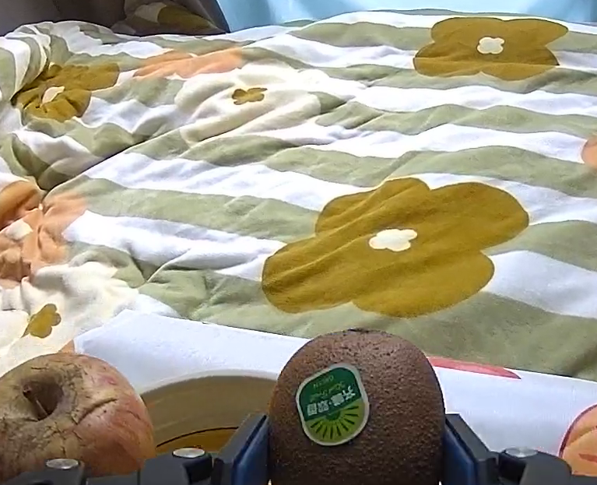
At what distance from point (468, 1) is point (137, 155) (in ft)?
3.026

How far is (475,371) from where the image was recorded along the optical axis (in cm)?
30.6

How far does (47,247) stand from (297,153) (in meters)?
0.405

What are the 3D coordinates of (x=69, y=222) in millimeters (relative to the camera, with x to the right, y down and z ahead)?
(-359, -36, 863)

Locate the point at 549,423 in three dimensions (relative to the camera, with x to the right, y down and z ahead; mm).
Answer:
(124, 89, 260)

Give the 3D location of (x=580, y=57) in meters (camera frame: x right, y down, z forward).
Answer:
(0.485, -0.334, 0.899)

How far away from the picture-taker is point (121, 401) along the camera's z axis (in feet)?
0.607

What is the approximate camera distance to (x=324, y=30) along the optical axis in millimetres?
1149

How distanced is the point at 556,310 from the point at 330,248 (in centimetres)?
27.0

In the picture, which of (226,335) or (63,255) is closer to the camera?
(226,335)

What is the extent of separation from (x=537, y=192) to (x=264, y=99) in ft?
1.668

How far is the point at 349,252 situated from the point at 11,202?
601 millimetres

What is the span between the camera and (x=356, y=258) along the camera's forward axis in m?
0.646

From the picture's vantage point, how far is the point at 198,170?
0.886 meters

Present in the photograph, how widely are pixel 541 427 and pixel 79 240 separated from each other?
0.722 meters

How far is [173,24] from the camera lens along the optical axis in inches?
59.45

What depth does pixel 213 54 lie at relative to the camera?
1135mm

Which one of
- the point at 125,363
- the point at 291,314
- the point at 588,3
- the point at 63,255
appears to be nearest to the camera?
the point at 125,363

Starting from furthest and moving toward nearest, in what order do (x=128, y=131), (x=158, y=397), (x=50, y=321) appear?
(x=128, y=131) > (x=50, y=321) > (x=158, y=397)

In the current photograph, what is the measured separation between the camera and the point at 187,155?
3.029ft

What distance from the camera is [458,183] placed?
2.305ft

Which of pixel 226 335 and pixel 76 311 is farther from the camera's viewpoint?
pixel 76 311

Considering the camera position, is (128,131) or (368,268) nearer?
(368,268)
